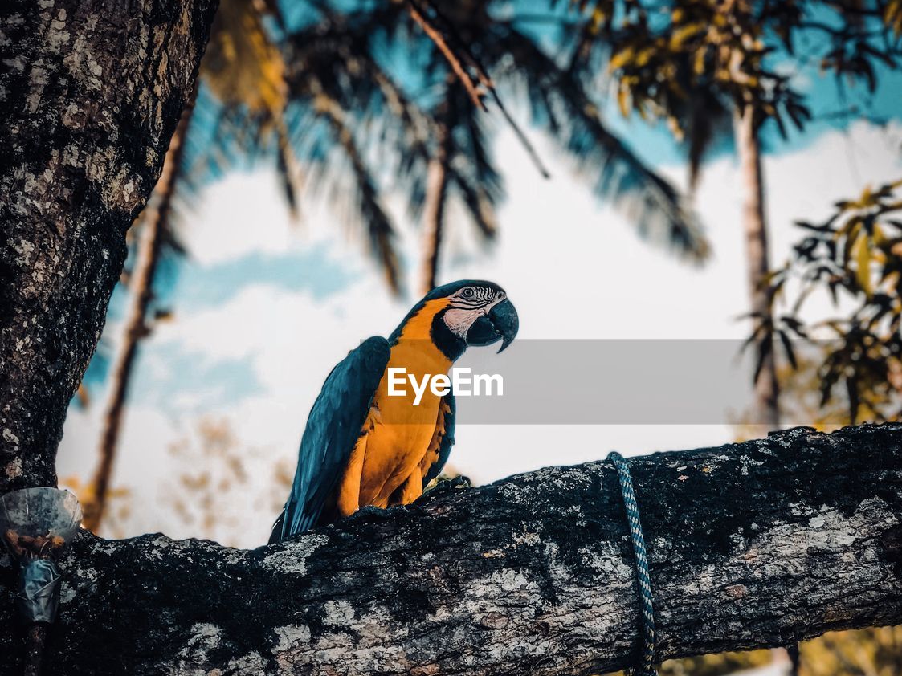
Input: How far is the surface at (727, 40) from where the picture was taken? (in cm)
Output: approx. 173 centimeters
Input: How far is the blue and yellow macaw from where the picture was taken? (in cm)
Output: approx. 133 centimeters
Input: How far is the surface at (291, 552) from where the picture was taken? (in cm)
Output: approx. 84 centimeters
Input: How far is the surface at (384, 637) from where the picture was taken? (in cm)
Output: approx. 81 centimeters
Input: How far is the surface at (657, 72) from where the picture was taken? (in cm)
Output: approx. 175 centimeters
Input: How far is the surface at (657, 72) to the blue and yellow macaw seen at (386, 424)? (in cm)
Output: approx. 88 centimeters
